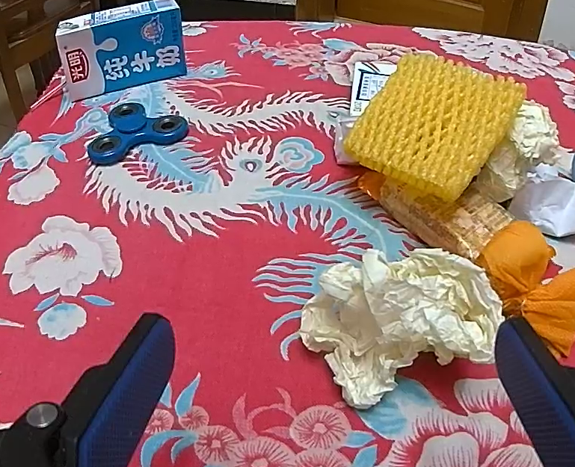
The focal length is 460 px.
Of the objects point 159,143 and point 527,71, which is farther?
point 527,71

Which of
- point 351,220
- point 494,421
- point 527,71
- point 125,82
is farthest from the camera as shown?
point 527,71

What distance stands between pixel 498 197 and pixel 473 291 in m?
0.103

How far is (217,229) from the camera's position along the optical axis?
250mm

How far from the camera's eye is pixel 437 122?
222mm

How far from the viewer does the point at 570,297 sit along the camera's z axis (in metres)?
0.179

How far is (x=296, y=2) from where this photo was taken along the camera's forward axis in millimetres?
1728

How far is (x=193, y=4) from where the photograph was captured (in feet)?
6.198

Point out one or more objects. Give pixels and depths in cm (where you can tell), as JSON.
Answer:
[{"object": "large yellow foam net", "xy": [434, 118]}, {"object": "orange mesh bag", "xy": [537, 285]}, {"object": "clear biscuit pack", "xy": [440, 217]}, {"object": "blue fidget spinner", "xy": [137, 133], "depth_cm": 30.3}, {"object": "crumpled cream paper wad", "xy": [403, 315], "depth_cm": 15.8}, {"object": "blue milk carton", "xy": [122, 58], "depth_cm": 34.9}]

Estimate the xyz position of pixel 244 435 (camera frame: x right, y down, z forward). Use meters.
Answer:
(-0.018, 0.080, 0.169)

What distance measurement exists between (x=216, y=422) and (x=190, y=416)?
11 mm

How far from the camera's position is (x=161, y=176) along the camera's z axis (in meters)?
0.281

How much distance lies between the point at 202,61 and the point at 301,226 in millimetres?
231

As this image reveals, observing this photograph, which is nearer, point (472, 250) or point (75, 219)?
point (472, 250)

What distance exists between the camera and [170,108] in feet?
1.118

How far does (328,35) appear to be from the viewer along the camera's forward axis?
44.3cm

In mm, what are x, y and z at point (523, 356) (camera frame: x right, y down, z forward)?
(53, 29, 93)

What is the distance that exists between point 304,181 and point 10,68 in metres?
0.960
